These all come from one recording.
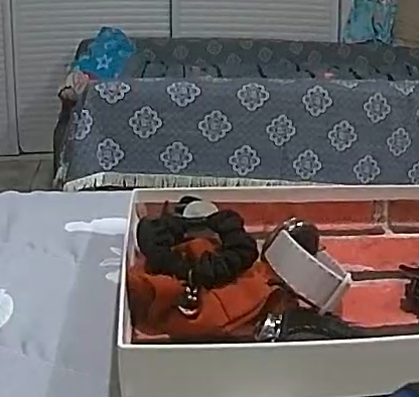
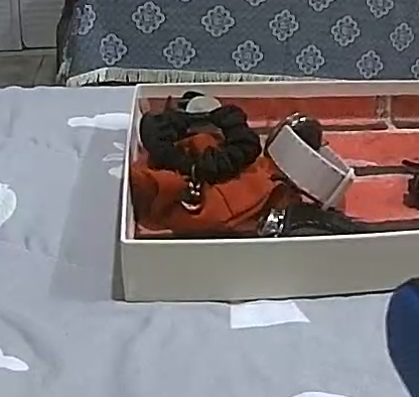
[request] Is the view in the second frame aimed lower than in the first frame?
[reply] yes
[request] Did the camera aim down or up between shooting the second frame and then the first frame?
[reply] up
